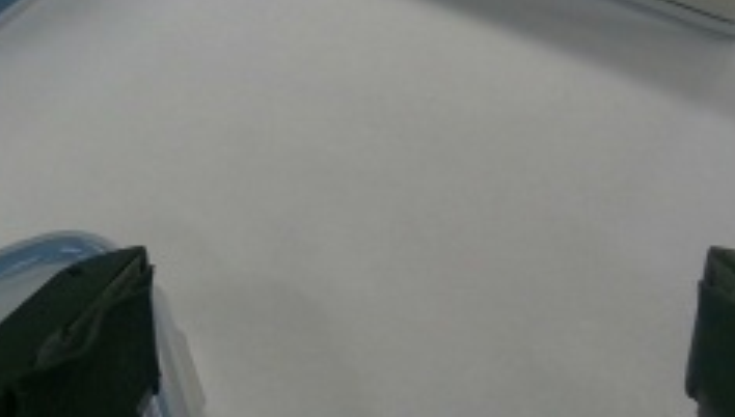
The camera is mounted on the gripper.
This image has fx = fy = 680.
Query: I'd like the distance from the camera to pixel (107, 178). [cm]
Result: 22.5 centimeters
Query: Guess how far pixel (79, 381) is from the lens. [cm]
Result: 7.2 centimeters
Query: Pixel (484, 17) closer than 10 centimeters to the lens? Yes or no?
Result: No
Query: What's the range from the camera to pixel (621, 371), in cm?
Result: 17.8 centimeters
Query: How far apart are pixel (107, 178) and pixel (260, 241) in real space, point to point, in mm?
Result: 60 millimeters
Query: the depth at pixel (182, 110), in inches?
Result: 9.5 inches
